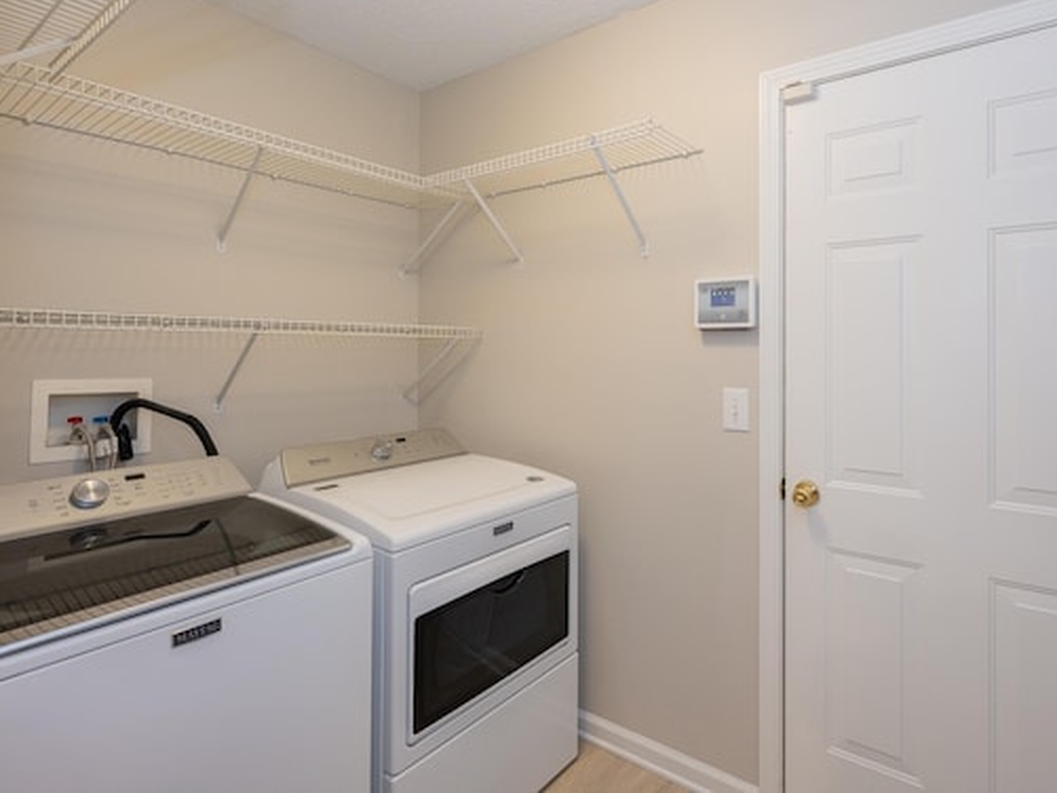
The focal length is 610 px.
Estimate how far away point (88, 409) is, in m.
1.668
